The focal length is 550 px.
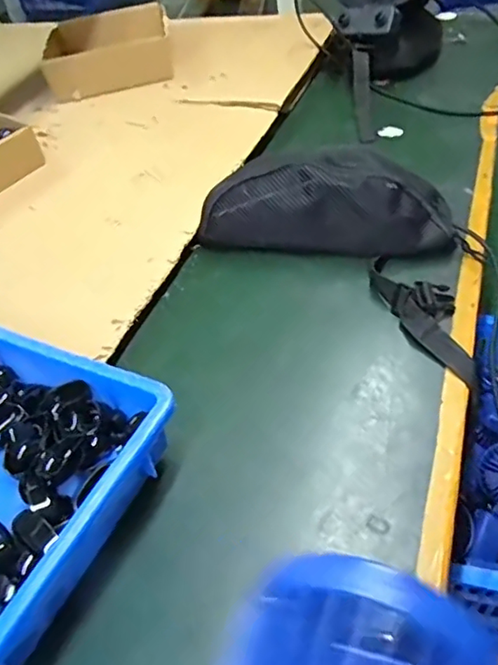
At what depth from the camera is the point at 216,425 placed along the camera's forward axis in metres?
0.484

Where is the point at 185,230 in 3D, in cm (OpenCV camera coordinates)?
(-7.3, -11.7, 64.0)

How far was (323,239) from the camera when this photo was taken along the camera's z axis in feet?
2.001

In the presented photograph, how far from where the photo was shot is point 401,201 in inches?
23.08

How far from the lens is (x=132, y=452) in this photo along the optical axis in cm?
38.1

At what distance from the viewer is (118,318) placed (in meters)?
0.553

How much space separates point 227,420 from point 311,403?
0.075m

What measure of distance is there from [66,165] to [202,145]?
0.633ft

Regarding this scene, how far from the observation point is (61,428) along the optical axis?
44.1cm

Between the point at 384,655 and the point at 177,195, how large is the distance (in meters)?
0.609

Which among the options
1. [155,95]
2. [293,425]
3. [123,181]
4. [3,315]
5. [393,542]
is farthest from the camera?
[155,95]

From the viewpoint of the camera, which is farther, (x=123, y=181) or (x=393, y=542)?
(x=123, y=181)

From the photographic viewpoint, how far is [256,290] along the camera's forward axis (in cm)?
60.8

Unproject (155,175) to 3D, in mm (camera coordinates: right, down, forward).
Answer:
(-121, -204, 722)

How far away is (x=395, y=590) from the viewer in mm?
160

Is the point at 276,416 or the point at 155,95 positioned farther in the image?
the point at 155,95

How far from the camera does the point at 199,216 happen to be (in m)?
0.647

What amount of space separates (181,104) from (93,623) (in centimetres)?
71.7

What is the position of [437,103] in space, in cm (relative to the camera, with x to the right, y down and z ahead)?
(28.5, -34.6, 83.6)

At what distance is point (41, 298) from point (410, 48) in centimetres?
74.1

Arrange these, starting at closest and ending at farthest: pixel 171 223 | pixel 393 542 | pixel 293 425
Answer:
pixel 393 542
pixel 293 425
pixel 171 223

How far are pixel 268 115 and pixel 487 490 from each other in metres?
0.631

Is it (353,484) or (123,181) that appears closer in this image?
(353,484)
